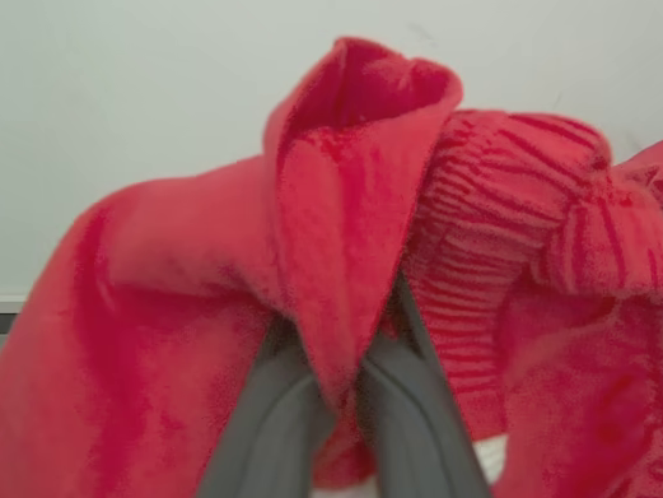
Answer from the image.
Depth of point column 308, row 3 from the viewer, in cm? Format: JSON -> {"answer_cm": 69.0}
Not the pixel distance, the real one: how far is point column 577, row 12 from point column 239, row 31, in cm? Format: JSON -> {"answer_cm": 38.1}
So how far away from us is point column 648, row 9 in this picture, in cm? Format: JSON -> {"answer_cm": 65.4}
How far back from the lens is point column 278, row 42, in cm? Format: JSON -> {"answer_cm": 71.7}
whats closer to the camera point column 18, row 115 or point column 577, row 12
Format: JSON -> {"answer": "point column 577, row 12"}
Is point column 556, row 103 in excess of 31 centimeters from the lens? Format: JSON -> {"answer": true}
